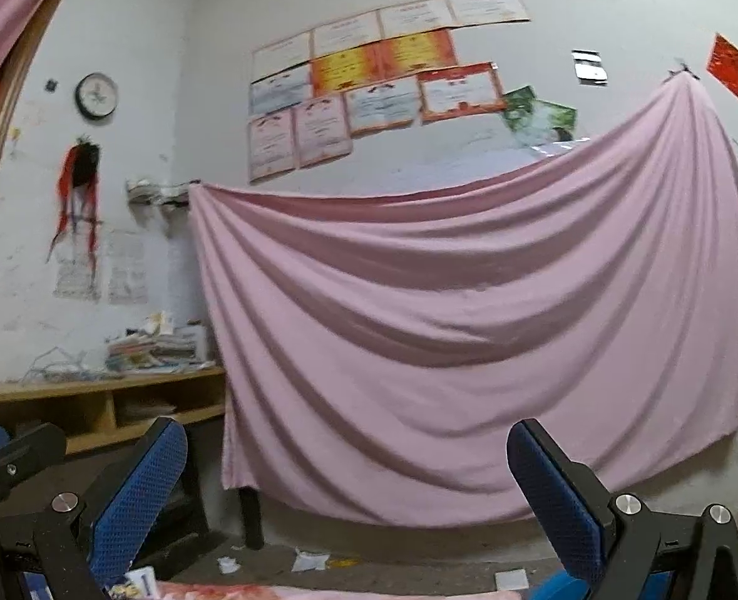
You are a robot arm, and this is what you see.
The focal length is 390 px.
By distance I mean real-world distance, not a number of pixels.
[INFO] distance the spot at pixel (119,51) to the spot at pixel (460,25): 138.0 cm
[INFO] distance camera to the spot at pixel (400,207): 108.2 cm
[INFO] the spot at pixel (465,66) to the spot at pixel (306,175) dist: 67.6 cm
